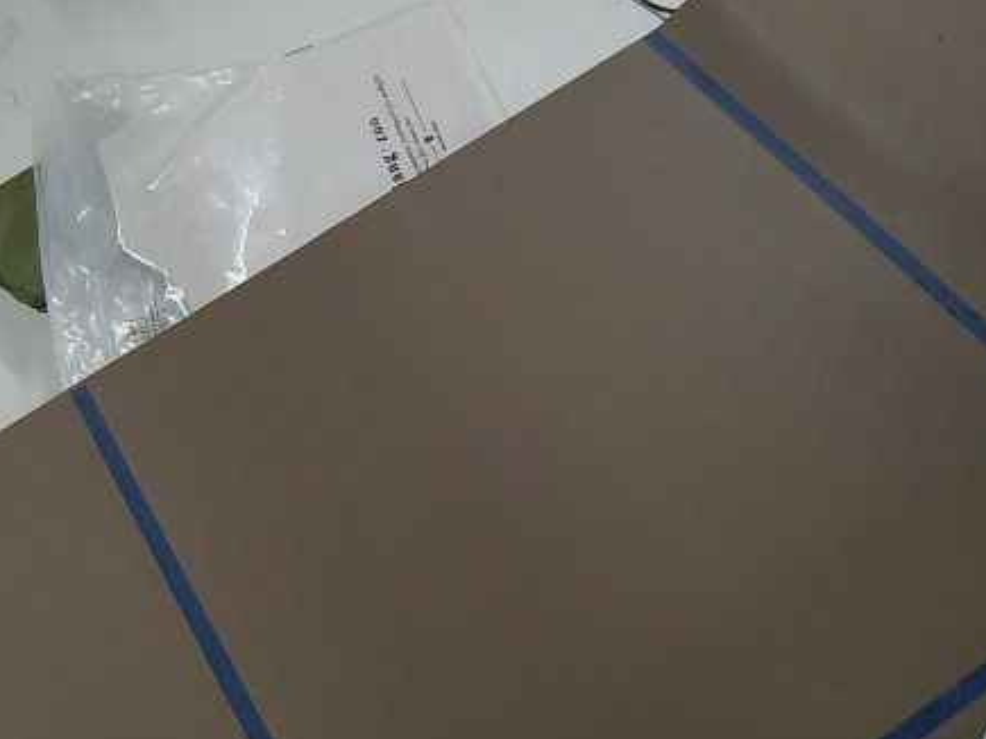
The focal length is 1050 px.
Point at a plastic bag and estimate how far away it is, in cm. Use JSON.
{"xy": [182, 180], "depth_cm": 77.2}
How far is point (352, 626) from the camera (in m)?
0.510
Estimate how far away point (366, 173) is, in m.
0.766
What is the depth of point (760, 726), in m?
0.459
